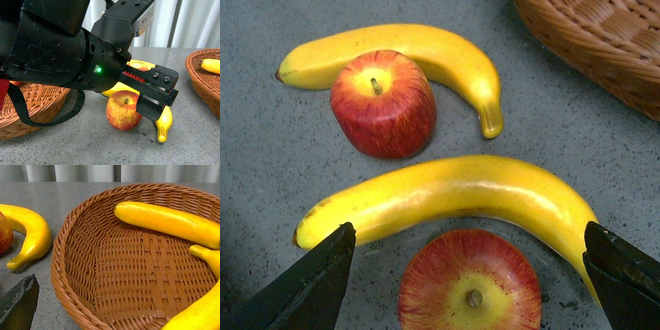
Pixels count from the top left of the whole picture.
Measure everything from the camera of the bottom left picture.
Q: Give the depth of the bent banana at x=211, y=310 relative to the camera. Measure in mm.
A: Around 224 millimetres.
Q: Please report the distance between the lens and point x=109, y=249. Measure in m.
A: It's about 0.370 metres away.
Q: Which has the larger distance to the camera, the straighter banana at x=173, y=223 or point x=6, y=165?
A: Point x=6, y=165 is further away.
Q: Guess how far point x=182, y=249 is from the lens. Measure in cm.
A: I'd estimate 36.7 centimetres.
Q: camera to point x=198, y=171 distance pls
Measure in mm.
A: That's 651 millimetres.
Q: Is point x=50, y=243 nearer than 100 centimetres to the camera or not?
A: yes
